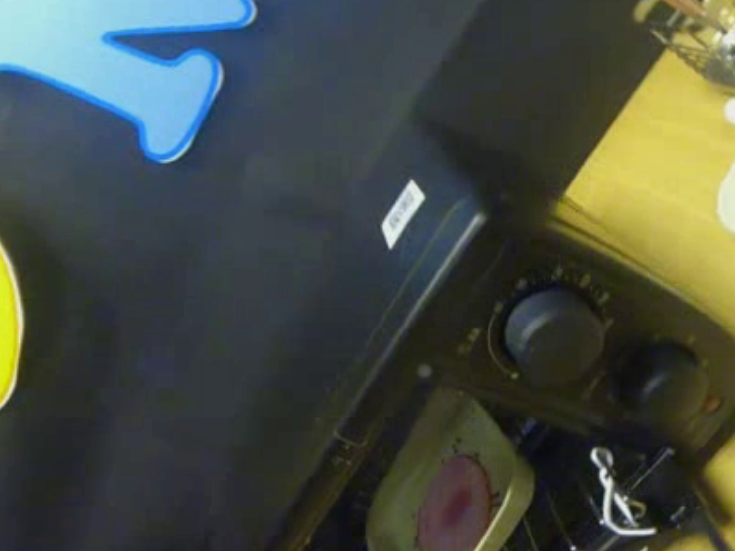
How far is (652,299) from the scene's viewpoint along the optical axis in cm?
20.3

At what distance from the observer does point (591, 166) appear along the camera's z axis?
20.05 inches

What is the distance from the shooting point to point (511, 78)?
487mm

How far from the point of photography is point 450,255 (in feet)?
0.634

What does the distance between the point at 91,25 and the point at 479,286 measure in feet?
1.516

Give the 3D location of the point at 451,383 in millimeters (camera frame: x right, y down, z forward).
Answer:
(30, 45, 214)

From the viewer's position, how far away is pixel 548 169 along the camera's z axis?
0.526 m

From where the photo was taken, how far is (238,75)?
0.478 m

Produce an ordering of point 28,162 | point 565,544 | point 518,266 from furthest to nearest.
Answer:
1. point 28,162
2. point 565,544
3. point 518,266

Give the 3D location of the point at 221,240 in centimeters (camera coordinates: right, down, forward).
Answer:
(-13.6, -3.8, 54.2)

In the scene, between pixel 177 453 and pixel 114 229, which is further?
pixel 177 453

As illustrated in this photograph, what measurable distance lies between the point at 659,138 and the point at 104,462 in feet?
2.335

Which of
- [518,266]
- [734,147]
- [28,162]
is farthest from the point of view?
[28,162]

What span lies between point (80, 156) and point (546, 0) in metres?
0.441

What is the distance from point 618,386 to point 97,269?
19.60 inches

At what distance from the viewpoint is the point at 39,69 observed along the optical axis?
0.457 meters

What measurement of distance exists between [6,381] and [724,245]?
71.4 cm

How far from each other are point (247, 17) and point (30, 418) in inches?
21.38

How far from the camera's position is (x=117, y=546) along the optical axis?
0.687 m

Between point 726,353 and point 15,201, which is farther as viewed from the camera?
point 15,201

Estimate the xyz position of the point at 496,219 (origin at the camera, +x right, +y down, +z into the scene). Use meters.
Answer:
(0.041, -0.021, 0.189)

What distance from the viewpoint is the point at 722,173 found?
1.096ft

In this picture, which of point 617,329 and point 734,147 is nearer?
point 617,329
